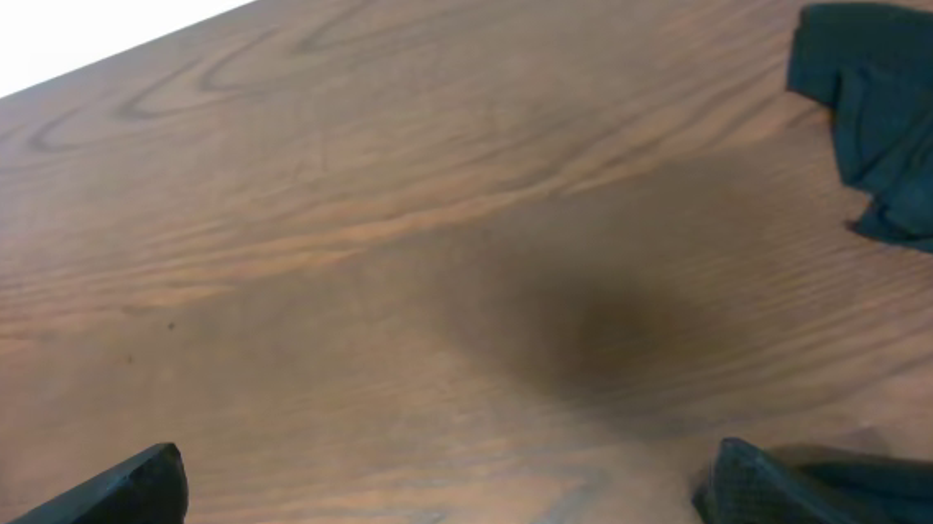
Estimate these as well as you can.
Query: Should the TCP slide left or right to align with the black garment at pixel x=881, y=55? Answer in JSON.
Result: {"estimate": "right"}
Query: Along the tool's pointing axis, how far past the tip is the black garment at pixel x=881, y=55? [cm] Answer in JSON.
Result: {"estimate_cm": 28.3}
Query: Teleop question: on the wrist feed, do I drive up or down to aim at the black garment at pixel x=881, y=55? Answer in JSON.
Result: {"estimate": "up"}
